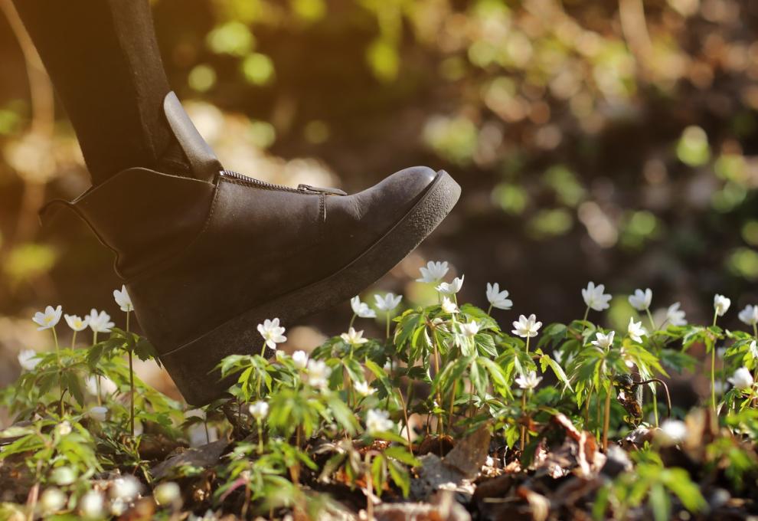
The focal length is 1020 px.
### Find the distance between the plant stem located at (131, 380) and the camera.
Estimated at 701 mm.

### What is the distance between the camera and the black boot?
The depth is 759 mm.

### Range to the boot sole?
Maybe 772 mm.

### Estimate depth: the spot at (115, 104).
Roughly 726 mm.

### Say how far the boot sole located at (307, 296) is from the boot zipper located at (281, 187).
~85 mm

### Between the spot at (174, 294) and the spot at (694, 434), what's closest to the camera?
Looks like the spot at (694, 434).

### 1800 mm — is the boot zipper closer than that to the camera? Answer yes or no.
Yes

